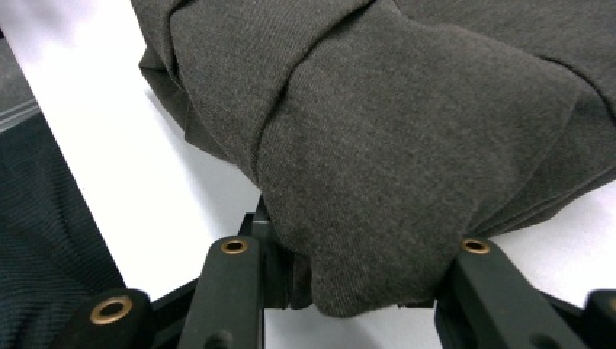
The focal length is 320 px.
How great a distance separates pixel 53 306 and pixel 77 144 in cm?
12.9

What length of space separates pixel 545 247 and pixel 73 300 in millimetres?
300

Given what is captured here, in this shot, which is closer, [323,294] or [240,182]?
[323,294]

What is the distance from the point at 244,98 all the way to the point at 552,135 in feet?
0.223

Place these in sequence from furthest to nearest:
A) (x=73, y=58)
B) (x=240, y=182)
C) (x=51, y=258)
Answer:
1. (x=51, y=258)
2. (x=73, y=58)
3. (x=240, y=182)

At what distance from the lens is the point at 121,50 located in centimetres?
21.3

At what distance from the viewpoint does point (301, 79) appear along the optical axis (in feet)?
0.243

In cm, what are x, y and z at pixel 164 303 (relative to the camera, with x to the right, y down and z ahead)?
(-3.0, 2.7, 6.6)

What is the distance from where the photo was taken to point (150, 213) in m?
0.151

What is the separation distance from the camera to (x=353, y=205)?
6.8cm

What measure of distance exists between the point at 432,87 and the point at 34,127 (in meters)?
0.347

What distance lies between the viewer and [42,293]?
0.219m

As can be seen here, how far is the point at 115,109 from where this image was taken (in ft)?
0.600

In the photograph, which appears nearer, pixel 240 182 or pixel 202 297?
pixel 202 297

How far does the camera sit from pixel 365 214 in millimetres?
67

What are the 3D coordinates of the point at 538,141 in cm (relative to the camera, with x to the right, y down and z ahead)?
(4.7, -0.7, 6.4)

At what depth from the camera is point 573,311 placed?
0.205 feet

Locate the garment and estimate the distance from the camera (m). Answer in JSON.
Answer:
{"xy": [378, 146], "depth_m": 0.068}
